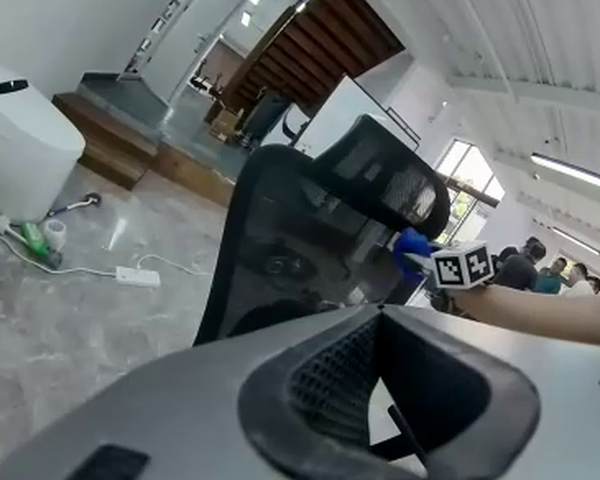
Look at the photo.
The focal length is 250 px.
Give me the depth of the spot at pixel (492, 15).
44.7 in
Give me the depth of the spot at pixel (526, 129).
85.0 in
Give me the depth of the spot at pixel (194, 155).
91.7 in
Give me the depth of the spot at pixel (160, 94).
125.6 in
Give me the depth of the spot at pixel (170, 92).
124.3 in
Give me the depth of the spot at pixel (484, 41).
59.0 in
